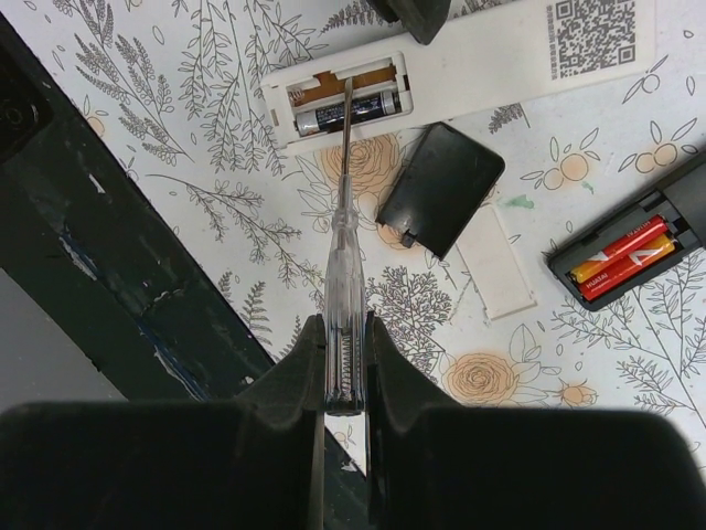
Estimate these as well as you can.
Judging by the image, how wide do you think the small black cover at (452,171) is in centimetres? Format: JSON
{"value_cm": 4}
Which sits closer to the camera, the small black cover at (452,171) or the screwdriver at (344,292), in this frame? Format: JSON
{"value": "screwdriver"}
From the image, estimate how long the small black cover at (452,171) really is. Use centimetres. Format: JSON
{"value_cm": 6}
